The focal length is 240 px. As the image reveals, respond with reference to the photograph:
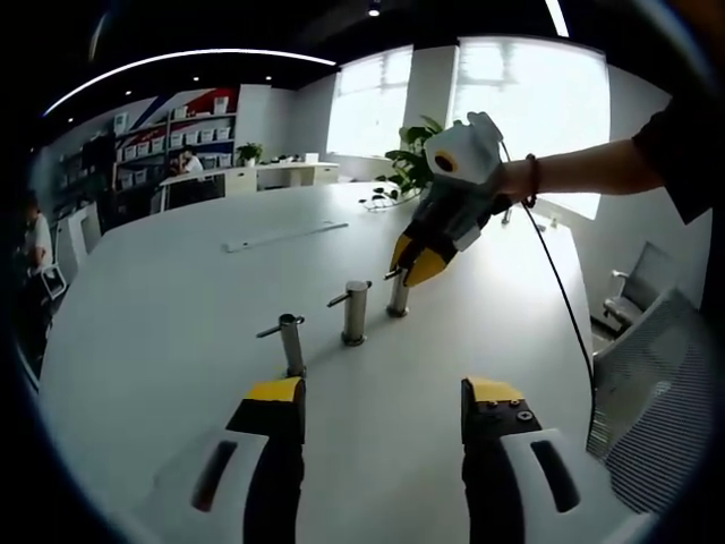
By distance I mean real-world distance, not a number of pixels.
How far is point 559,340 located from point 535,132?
247.4 centimetres

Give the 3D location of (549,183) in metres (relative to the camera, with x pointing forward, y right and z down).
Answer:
(0.218, 0.208, -0.112)

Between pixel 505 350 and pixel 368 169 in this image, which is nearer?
pixel 505 350

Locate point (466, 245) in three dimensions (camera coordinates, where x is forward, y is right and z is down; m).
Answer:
(0.238, 0.093, -0.032)

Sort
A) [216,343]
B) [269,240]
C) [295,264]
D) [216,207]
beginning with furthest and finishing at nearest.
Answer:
[216,207] > [269,240] > [295,264] > [216,343]

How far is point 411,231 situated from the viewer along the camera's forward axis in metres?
0.267

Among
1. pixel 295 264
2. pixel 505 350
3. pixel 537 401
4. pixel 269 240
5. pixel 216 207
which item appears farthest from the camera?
pixel 216 207

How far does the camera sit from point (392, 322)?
0.273 meters

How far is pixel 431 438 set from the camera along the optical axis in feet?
0.493

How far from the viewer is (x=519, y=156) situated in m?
1.906

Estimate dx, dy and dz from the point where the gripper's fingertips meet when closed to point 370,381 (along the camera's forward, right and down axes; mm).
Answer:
(82, -9, 34)

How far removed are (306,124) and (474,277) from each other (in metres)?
5.197

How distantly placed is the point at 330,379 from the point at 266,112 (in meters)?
5.743

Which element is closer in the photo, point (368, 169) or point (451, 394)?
point (451, 394)

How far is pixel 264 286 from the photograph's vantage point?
304 mm

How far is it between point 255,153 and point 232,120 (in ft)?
7.367

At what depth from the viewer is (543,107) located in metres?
1.512

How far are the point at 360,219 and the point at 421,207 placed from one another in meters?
0.384

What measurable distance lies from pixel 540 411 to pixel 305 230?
1.735 feet

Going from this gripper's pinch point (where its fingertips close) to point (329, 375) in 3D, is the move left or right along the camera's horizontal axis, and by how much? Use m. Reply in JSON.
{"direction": "left", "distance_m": 0.046}

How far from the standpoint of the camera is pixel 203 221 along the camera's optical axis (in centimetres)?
52.9

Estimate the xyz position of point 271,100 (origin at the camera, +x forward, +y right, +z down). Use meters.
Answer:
(3.860, -2.347, -3.876)

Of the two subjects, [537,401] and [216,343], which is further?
[216,343]

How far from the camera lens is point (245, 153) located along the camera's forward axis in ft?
8.414

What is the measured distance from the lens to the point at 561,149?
1.561m

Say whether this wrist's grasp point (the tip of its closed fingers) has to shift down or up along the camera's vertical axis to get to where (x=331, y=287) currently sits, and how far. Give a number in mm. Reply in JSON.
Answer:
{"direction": "up", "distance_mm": 43}

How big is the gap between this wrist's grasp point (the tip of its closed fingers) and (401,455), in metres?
0.075
